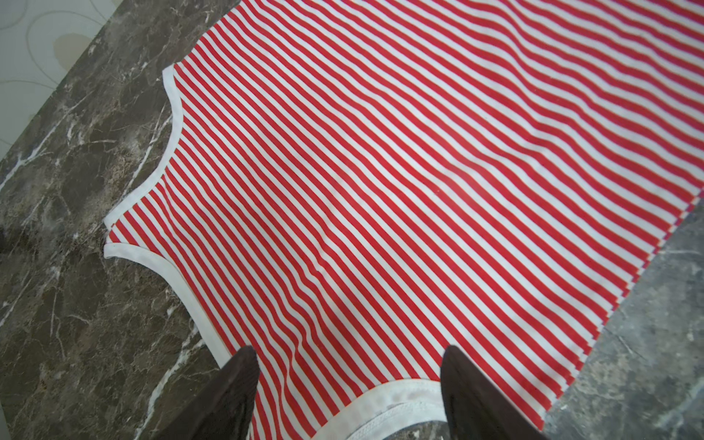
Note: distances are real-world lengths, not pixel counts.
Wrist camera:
measured distance the point at (420, 256) to the point at (405, 332): 5.0 centimeters.
distance from camera to the point at (466, 22): 19.3 centimeters.
the point at (106, 106) vs the point at (285, 75) nearer: The point at (285, 75).
the point at (405, 332) distance to camera: 16.9 centimeters.
depth at the point at (399, 370): 16.7 centimeters.
the point at (556, 180) distance from lens: 15.9 centimeters.
the point at (420, 256) distance from viewpoint: 17.5 centimeters.
